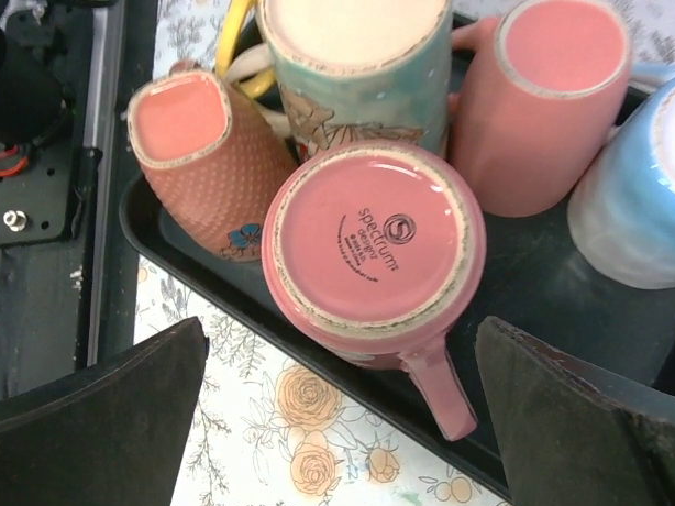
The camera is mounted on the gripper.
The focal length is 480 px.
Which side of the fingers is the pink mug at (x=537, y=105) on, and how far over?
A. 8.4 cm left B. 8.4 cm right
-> B
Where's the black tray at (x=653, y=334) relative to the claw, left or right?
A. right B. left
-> A
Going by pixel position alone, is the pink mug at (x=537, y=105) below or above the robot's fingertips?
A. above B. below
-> A
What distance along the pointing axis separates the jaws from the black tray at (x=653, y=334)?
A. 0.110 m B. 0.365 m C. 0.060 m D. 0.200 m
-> C
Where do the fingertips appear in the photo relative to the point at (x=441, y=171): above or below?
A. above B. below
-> B
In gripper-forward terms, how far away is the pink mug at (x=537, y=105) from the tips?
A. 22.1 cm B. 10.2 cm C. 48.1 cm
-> B
